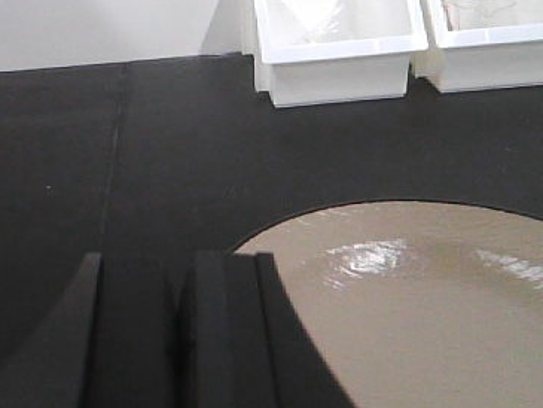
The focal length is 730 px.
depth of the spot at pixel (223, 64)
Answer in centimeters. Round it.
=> 85 centimeters.
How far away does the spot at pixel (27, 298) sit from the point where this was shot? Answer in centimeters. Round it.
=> 45 centimeters.
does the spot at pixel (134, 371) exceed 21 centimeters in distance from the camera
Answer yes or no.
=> No.
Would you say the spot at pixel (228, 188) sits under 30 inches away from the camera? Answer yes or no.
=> Yes.
